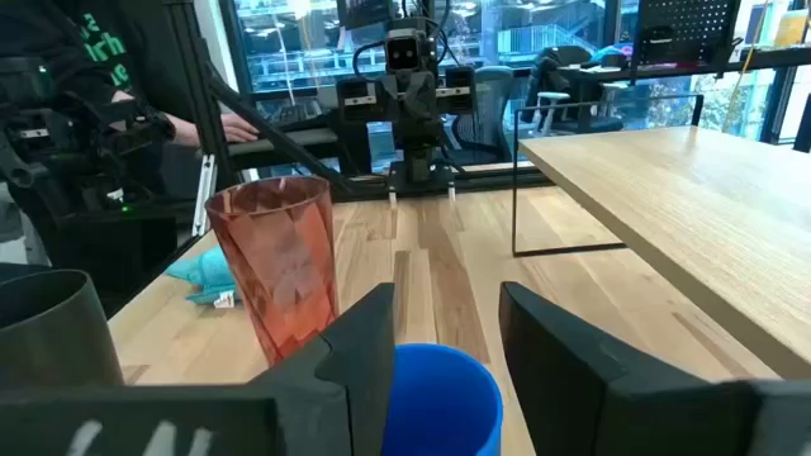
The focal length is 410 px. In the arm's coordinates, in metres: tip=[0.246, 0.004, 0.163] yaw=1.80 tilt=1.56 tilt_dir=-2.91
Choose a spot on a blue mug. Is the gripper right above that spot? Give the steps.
Blue mug: pixel (444, 422)
Spot straight below the gripper: below the image
Error right in the image ≈ -0.003 m
Error up in the image ≈ 0.089 m
Image right, in the arm's axes = (cos(yaw), sin(yaw)) = (cos(1.80), sin(1.80)) = (-0.227, 0.974)
Image up, in the arm's axes = (-sin(yaw), cos(yaw)) = (-0.974, -0.227)
Move = error right × image right + error up × image up = -0.003 × (-0.227, 0.974) + 0.089 × (-0.974, -0.227) = (-0.086, -0.023) m
New position = tip + move = (0.246, 0.004) + (-0.086, -0.023) = (0.160, -0.019) m
Distance to move = √((-0.086)² + (-0.023)²) = 0.089 m
Lined up (within 0.02 m)? 0.089 ≥ 0.02, so no
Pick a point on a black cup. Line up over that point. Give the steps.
Black cup: pixel (57, 348)
Spot straight below the gripper: below the image
Error right in the image ≈ -0.218 m
Error up in the image ≈ 0.096 m
Image right, in the arm's axes = (cos(yaw), sin(yaw)) = (cos(1.80), sin(1.80)) = (-0.227, 0.974)
Image up, in the arm's axes = (-sin(yaw), cos(yaw)) = (-0.974, -0.227)
Move = error right × image right + error up × image up = -0.218 × (-0.227, 0.974) + 0.096 × (-0.974, -0.227) = (-0.044, -0.234) m
New position = tip + move = (0.246, 0.004) + (-0.044, -0.234) = (0.202, -0.230) m
Distance to move = √((-0.044)² + (-0.234)²) = 0.238 m
Lined up before the move (within 0.02 m)? 0.238 ≥ 0.02, so no
